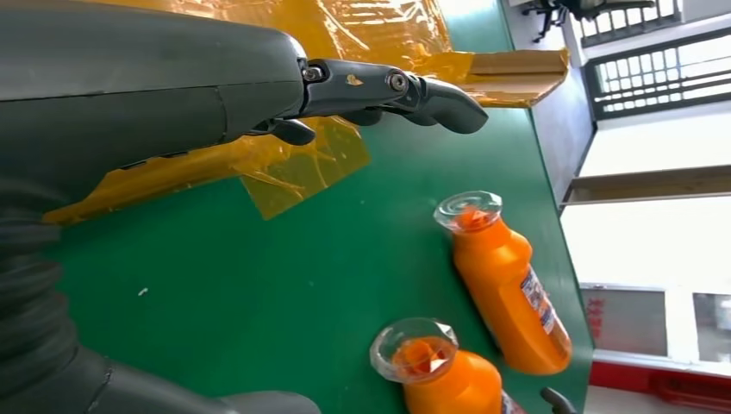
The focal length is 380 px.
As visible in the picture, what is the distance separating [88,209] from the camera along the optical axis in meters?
0.16

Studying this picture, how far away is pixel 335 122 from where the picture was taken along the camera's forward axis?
0.947 feet
